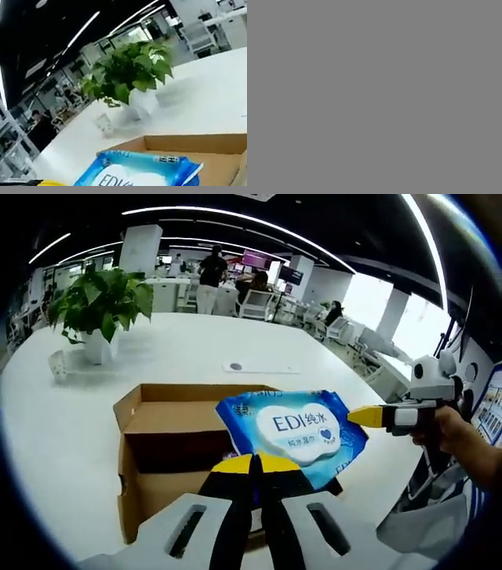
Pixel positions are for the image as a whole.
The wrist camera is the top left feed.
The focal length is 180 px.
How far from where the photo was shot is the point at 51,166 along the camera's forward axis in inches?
37.36

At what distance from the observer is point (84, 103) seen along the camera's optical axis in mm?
5289

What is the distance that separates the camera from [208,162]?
0.295m

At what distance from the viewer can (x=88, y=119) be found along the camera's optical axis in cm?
137.4

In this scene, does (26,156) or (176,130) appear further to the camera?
(26,156)

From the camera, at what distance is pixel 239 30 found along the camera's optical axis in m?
2.411

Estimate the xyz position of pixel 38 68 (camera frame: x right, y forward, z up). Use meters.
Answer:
(-2.859, 5.699, 0.896)

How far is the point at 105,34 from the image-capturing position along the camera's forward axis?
6.128m

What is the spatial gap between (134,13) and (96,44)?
1.607 meters

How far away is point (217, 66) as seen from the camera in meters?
0.780

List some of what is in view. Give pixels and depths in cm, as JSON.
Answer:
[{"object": "box", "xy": [223, 161], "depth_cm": 27.7}]

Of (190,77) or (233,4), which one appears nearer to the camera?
(190,77)

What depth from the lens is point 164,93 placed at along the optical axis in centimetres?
85.1

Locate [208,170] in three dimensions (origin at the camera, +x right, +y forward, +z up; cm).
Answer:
(14.4, 27.2, -13.2)

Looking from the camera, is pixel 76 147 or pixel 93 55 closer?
pixel 76 147

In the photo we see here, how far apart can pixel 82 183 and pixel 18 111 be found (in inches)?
254.75

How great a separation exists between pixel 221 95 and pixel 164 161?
47.3cm

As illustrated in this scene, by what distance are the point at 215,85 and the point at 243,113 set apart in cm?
25.2
